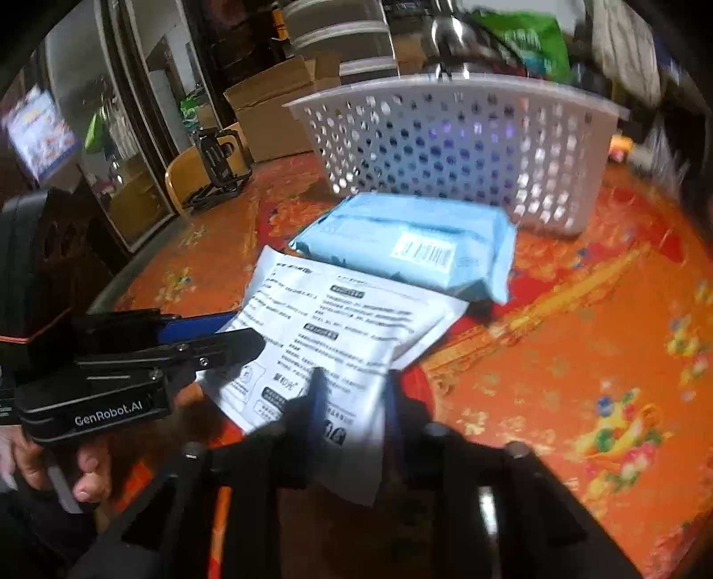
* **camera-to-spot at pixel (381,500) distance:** 10.3 centimeters
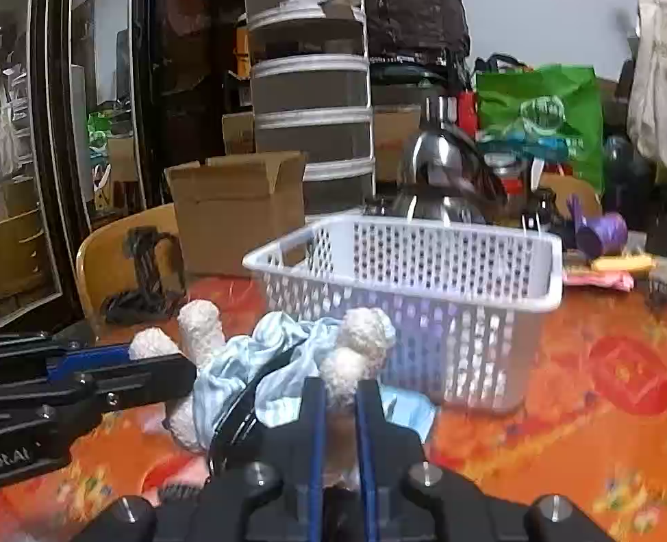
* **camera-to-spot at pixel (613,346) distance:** 43.2 centimeters
